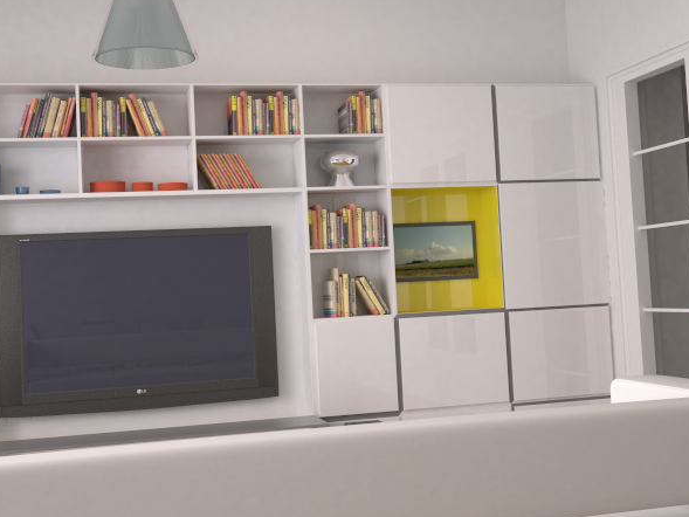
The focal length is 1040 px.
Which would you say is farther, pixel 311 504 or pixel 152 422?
pixel 152 422

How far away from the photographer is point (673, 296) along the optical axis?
22.3 ft

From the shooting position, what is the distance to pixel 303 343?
658cm

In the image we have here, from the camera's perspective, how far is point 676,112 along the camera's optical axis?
685 centimetres

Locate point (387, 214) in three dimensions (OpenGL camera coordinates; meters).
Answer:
(0.27, 0.28, -6.55)

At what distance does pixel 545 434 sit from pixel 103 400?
4.19 meters

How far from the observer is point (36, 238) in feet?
20.4

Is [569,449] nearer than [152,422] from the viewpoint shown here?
Yes

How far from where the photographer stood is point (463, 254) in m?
6.93

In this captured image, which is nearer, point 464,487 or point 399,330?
point 464,487

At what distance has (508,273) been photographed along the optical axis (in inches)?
263

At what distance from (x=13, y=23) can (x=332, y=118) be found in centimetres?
207

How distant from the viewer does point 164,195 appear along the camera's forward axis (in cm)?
623

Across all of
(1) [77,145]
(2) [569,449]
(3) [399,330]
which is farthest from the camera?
(3) [399,330]

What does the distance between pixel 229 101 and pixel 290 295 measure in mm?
1285

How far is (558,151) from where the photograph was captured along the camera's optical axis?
6803 millimetres

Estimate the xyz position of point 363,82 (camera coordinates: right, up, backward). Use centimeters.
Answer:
(13, 118, -691)

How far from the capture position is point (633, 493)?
8.73 feet

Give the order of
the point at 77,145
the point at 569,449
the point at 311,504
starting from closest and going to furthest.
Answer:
the point at 311,504
the point at 569,449
the point at 77,145

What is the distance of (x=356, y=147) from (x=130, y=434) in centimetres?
231

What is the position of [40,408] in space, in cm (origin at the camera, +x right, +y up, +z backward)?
(-180, -89, -620)

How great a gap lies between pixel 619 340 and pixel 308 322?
6.75 feet

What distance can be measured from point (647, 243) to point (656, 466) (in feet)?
13.3
